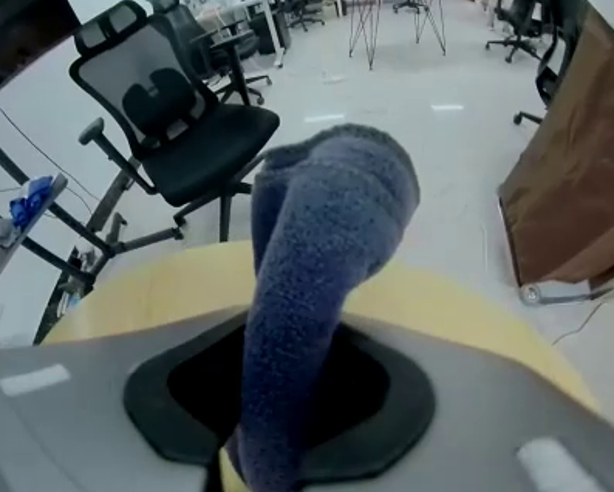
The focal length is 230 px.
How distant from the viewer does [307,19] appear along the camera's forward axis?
8.445 ft

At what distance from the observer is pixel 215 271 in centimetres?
20.9

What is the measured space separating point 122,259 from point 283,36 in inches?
112.47

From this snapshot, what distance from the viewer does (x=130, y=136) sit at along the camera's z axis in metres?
0.762

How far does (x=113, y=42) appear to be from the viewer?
0.554 m

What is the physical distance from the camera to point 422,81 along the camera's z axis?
4.736 ft

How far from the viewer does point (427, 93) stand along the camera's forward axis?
1.365 metres

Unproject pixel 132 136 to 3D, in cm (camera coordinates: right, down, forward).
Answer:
(-75.3, -43.5, 76.5)

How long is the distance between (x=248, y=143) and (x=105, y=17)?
925 millimetres

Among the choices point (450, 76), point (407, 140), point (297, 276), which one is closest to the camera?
point (297, 276)

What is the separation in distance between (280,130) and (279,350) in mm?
1558

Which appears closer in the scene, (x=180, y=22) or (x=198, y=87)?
(x=198, y=87)

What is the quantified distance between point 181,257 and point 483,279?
1015 millimetres

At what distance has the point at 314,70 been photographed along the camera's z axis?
1.768m

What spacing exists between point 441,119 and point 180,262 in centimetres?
160.8

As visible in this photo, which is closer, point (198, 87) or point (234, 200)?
point (198, 87)

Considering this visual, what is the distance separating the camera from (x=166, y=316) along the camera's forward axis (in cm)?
19.4

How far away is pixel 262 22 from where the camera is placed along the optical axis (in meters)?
1.753

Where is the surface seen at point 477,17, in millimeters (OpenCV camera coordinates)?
(2807, -3294, 2085)

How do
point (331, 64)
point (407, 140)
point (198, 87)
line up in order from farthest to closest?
point (331, 64) > point (407, 140) > point (198, 87)

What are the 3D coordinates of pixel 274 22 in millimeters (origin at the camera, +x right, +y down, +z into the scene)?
(-323, -2425, 1806)

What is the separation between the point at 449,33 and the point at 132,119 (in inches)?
133.76

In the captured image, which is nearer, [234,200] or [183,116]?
[183,116]
